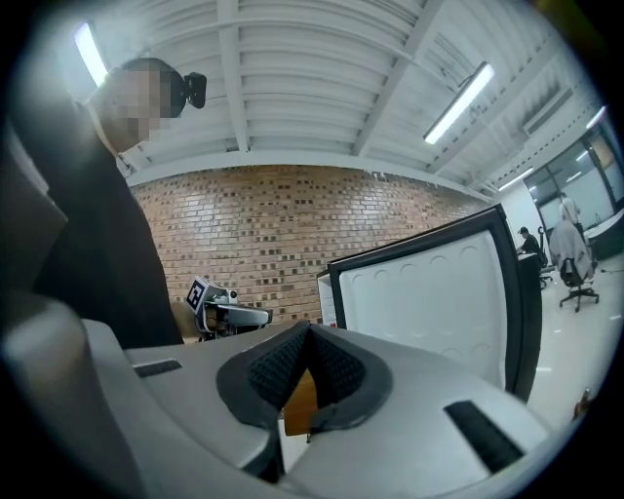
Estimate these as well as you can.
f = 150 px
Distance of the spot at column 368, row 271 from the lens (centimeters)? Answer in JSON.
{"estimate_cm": 34.0}

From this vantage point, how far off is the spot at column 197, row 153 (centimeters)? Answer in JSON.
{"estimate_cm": 151.5}

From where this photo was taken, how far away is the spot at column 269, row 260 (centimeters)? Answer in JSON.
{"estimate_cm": 121.4}

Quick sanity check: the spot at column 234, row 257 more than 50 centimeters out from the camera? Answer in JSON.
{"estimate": true}

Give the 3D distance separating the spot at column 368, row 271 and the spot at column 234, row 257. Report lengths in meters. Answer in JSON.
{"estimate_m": 1.153}

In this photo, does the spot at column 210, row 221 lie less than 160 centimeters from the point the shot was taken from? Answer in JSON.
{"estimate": true}

